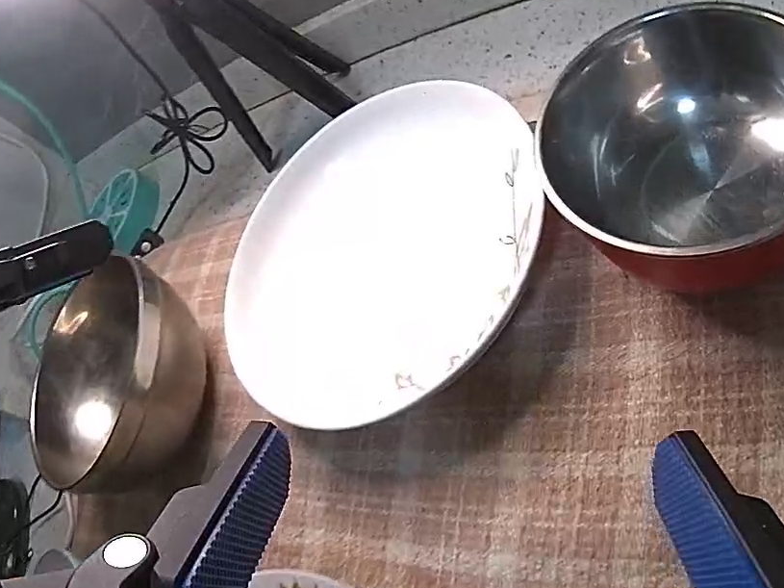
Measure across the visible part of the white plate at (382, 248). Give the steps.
Physical span: about 17.5 cm
Edge pixels: (264, 407), (508, 102)
Span in the image = sqrt((508 - 264)^2 + (407 - 102)^2) = 391 px
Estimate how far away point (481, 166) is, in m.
0.28
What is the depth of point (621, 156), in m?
0.22
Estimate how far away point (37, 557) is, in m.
0.42
